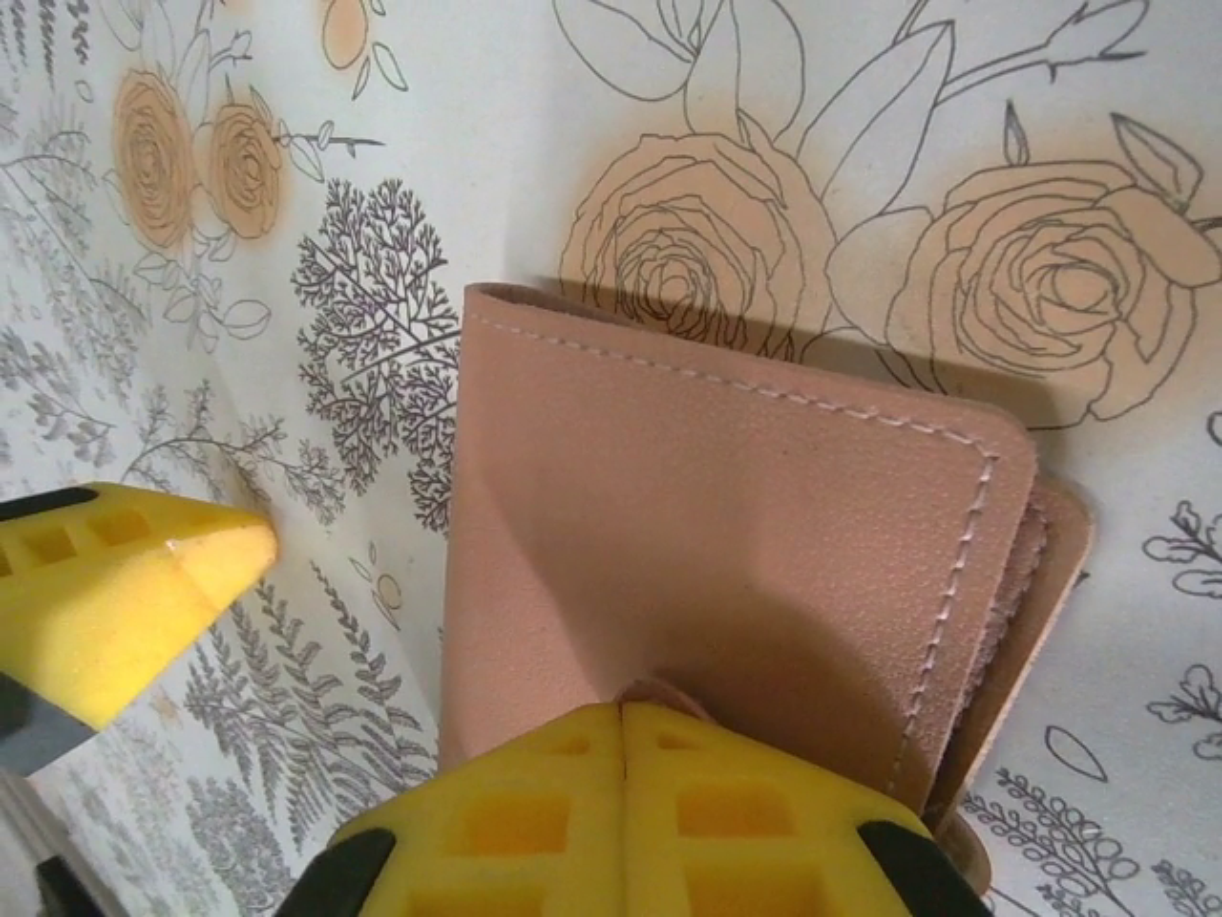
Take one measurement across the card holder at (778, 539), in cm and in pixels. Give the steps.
Real size ≈ 7.8 cm
Edge pixels: (454, 523), (1064, 586)
Size in the image = sqrt((1064 - 454)^2 + (586 - 523)^2) = 613 px
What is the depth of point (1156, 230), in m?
0.07
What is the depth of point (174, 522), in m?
0.16
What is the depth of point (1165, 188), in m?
0.07
